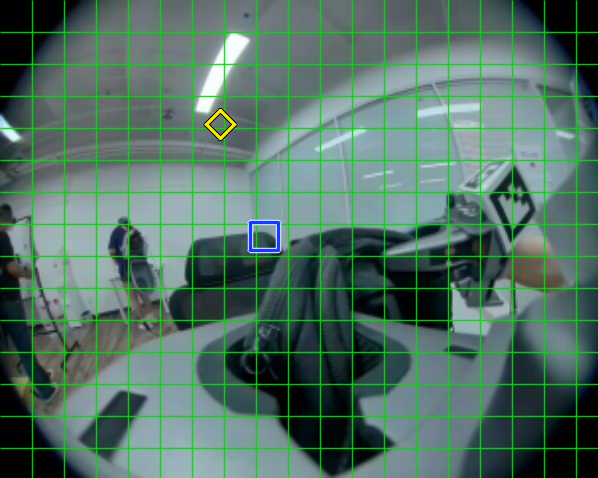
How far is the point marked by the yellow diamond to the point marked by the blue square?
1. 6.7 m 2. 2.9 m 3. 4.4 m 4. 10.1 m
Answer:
2
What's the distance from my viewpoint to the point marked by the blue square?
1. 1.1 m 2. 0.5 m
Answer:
2
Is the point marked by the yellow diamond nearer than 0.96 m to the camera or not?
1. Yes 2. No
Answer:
2
